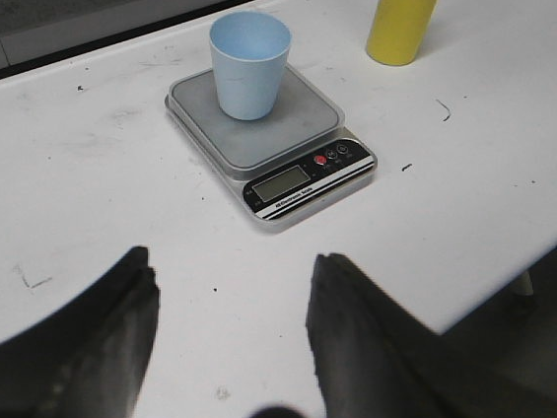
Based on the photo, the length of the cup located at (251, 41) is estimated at 0.101 m.
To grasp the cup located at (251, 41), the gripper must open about 0.063 m.
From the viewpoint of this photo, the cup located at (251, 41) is 0.467 m away.
